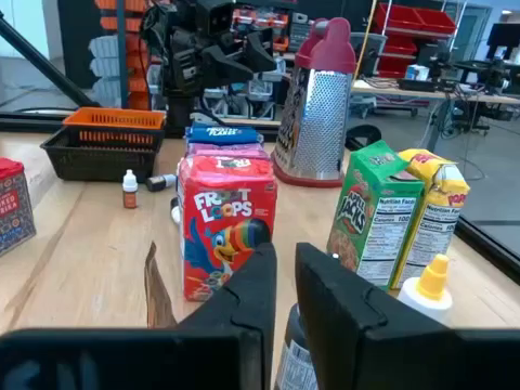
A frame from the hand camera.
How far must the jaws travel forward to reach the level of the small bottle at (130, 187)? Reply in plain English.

To be level with the small bottle at (130, 187), the gripper must still advance 31.5 centimeters.

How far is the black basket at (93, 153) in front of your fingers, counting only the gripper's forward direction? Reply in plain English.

The forward offset of the black basket from the gripper's fingertips along the approach axis is 36.6 centimeters.

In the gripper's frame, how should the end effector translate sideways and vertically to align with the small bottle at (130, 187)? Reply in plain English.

Aligning the claw with the small bottle at (130, 187) in the gripper's own frame takes 15.8 centimeters to the left and 8.6 centimeters down.

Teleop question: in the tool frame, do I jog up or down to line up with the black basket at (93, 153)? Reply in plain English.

To aim directly at the black basket at (93, 153), the end effector must shift, in its own frame, down.

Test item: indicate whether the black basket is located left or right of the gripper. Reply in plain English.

The side of the gripper that the black basket is on is the left.

